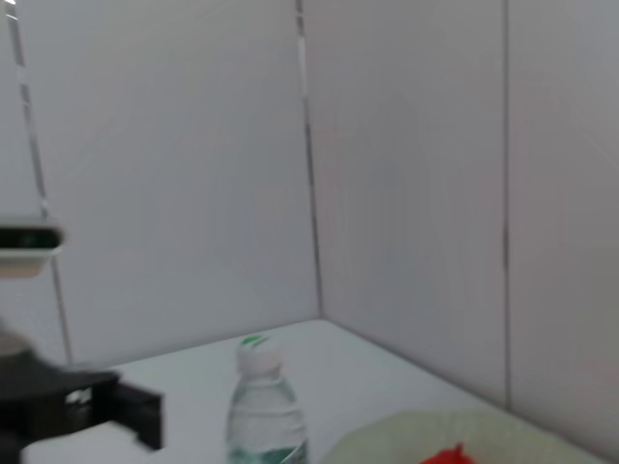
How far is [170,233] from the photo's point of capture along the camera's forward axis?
878 mm

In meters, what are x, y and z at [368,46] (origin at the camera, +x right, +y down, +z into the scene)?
(0.070, -0.248, 0.783)

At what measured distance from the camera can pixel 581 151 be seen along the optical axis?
54.0cm

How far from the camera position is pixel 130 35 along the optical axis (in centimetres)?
81.0

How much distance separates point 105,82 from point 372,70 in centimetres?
36.3

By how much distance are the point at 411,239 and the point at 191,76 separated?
1.300ft

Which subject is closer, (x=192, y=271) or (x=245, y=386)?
(x=245, y=386)

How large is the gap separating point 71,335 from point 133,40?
422 millimetres

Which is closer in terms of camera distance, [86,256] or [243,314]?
[86,256]

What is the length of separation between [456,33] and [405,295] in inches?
13.72

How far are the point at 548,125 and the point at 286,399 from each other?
14.14 inches

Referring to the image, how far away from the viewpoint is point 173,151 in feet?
2.826

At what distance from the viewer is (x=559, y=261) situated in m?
0.584

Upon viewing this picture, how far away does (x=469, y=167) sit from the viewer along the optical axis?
0.664 meters

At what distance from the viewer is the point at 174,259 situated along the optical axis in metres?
0.887

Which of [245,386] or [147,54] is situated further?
[147,54]

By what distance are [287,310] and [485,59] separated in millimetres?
540

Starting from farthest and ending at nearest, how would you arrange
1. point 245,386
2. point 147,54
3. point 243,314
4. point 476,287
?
1. point 243,314
2. point 147,54
3. point 476,287
4. point 245,386

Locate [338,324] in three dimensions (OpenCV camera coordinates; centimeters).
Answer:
(3.7, 15.3, 98.2)

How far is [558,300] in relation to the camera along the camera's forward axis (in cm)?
59.4

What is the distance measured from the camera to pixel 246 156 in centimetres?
91.6

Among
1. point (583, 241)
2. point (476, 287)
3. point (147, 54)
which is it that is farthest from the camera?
point (147, 54)

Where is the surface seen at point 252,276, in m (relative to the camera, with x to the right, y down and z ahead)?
(-0.103, 0.072, 0.954)
